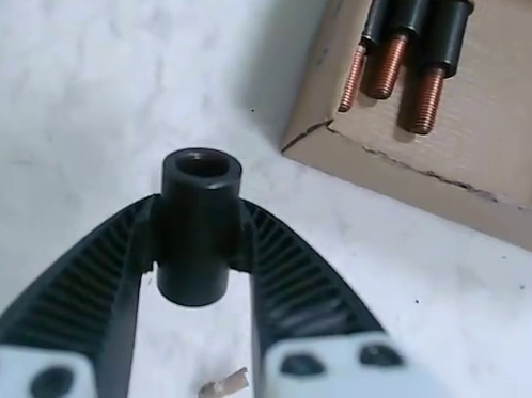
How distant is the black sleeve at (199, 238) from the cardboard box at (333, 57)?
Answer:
97 mm
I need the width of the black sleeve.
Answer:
22 mm
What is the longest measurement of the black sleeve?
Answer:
42 mm
